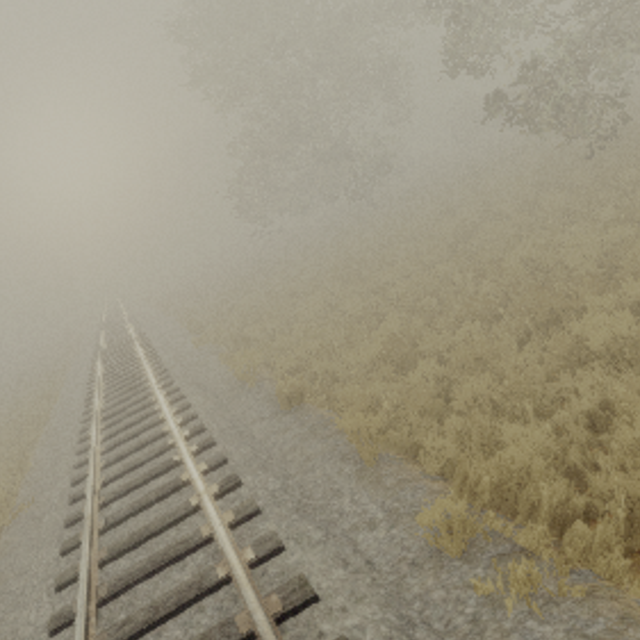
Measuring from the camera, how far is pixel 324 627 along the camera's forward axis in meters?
6.11

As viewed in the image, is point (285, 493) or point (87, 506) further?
point (87, 506)

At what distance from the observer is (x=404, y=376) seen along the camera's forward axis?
11.5m

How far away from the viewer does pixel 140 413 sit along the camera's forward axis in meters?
16.4

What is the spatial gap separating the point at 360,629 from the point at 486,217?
16.9 m

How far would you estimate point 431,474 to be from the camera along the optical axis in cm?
852

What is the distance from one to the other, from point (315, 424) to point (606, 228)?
22.1 ft

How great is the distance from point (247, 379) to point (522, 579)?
9.37 m

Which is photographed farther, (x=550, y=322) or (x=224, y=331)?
(x=224, y=331)

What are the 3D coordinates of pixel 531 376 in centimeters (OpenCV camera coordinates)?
(247, 57, 976)

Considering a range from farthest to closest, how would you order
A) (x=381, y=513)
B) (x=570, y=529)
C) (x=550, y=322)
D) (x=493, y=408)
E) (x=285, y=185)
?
(x=285, y=185) → (x=550, y=322) → (x=493, y=408) → (x=381, y=513) → (x=570, y=529)

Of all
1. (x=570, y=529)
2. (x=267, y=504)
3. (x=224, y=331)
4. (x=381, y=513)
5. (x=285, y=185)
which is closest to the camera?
(x=570, y=529)

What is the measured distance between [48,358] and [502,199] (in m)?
32.9

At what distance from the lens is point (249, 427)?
1228 cm

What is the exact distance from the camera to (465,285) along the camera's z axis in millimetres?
15522

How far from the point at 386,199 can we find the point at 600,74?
55.9 ft

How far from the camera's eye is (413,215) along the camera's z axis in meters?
28.6

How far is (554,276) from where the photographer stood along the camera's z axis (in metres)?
13.6

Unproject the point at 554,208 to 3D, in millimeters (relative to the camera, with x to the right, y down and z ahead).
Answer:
(5166, -2671, 17396)

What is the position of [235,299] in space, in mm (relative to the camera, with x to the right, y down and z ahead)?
(-3610, -976, 30516)

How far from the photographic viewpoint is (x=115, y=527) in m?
10.2

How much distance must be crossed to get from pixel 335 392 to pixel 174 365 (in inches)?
342

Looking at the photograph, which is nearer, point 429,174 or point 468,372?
point 468,372
